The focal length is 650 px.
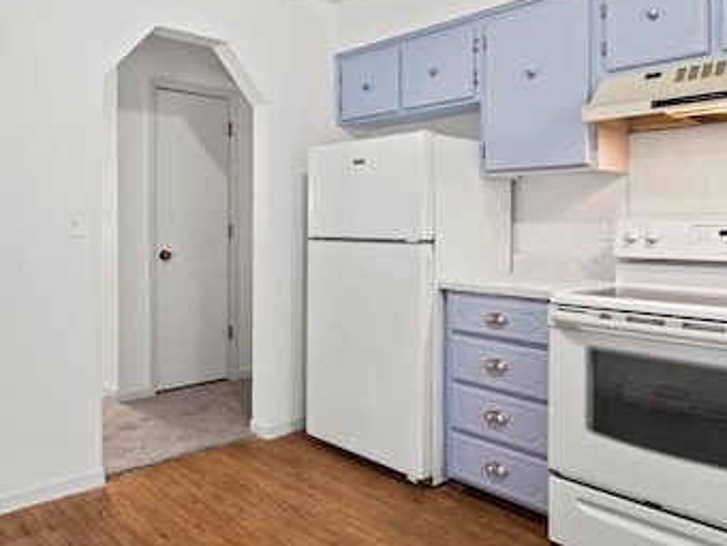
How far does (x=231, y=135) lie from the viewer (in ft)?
15.0

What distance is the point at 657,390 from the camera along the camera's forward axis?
235 cm

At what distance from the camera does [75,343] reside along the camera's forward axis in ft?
8.68

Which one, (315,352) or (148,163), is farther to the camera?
(148,163)

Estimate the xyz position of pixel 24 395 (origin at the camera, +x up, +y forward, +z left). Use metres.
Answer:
(-0.51, 2.49, 1.39)

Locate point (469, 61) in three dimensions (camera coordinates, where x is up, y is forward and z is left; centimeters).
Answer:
(101, 315, -48)

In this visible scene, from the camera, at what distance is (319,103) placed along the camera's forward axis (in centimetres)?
375

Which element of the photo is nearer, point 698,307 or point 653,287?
point 698,307

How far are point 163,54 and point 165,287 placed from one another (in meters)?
1.57

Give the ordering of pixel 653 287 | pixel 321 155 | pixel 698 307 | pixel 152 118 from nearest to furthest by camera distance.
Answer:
pixel 698 307, pixel 653 287, pixel 321 155, pixel 152 118

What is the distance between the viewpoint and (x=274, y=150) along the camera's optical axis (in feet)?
11.4

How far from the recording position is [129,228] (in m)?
4.07

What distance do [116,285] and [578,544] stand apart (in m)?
2.84

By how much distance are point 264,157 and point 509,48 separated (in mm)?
1327

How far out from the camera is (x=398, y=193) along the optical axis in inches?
118

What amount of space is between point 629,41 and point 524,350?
49.6 inches

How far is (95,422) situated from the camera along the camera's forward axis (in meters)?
2.74

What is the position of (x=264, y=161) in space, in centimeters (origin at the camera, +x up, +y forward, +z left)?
(61, 346, 55)

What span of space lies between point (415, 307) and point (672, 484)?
3.61 ft

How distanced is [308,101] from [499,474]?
2140mm

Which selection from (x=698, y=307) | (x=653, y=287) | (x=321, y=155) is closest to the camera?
(x=698, y=307)

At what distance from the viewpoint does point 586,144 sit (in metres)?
2.79

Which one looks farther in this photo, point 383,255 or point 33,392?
point 383,255
